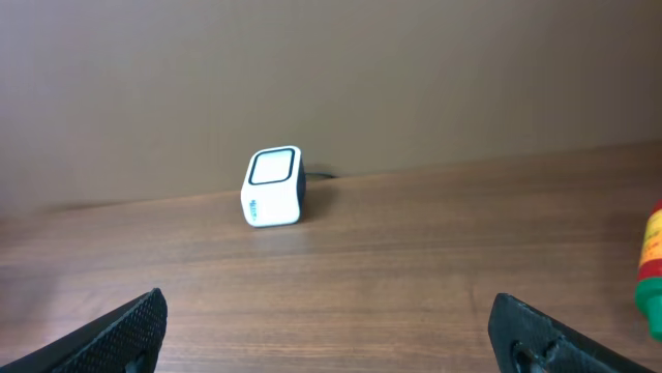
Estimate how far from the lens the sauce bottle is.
approx. 264 mm
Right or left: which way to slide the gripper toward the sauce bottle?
right
